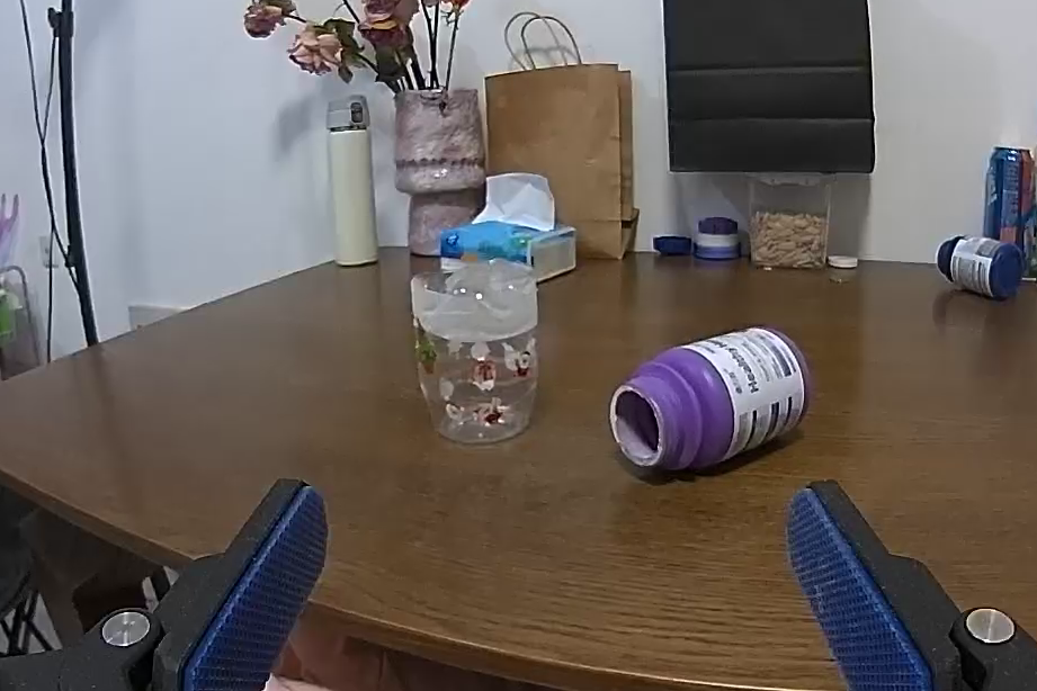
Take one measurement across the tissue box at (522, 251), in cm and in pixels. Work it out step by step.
Physical size ≈ 16.3 cm
Edge pixels: (440, 247), (576, 255)
Size in the image = √((576 - 440)² + (255 - 247)²) = 136 px
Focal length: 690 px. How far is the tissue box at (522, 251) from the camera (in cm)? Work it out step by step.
Distance from the camera = focal length × physical size / size in the image = 690 × 16.3 / 136 = 82.7 cm
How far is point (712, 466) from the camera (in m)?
0.348
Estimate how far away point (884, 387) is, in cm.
43.7
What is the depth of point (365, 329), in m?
0.626
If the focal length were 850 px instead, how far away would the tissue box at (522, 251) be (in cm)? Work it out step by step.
Distance from the camera = focal length × physical size / size in the image = 850 × 16.3 / 136 = 101.9 cm
